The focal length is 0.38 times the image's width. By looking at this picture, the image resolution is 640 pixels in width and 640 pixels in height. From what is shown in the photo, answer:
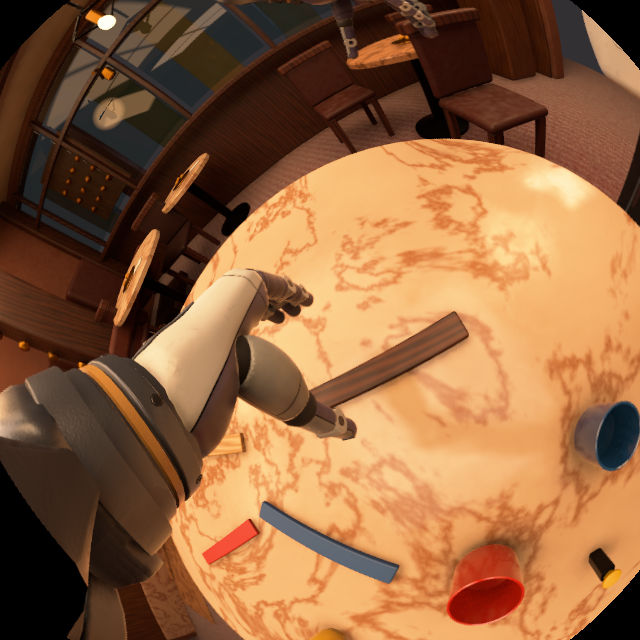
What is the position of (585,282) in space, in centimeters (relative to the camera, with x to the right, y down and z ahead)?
(31.0, -4.4, 16.1)

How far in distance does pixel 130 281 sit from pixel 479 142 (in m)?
2.219

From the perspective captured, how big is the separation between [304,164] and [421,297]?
2323 millimetres

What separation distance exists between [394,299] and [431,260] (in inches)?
2.84

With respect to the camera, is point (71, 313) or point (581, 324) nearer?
point (581, 324)

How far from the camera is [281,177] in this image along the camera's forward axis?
7.189 feet

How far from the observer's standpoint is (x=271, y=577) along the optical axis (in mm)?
239

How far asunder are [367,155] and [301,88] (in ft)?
5.870

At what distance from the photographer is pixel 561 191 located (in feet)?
0.630

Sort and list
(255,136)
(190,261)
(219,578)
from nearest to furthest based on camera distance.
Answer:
1. (219,578)
2. (255,136)
3. (190,261)

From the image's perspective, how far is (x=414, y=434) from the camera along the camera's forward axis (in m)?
0.235

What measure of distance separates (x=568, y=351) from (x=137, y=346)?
2.446 m

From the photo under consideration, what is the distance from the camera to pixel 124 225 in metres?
2.395

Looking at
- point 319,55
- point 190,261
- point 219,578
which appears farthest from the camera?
point 190,261

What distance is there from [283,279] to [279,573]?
0.443 metres

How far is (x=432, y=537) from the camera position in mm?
174

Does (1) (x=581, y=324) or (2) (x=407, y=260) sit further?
(2) (x=407, y=260)

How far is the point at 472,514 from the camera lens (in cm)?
16.4

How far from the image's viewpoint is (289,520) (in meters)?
0.260

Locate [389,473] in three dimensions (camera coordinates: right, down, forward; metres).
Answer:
(0.079, 0.174, 0.232)

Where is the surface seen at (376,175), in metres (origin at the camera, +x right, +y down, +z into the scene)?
(0.105, -0.268, 0.391)

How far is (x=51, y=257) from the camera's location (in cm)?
175.5
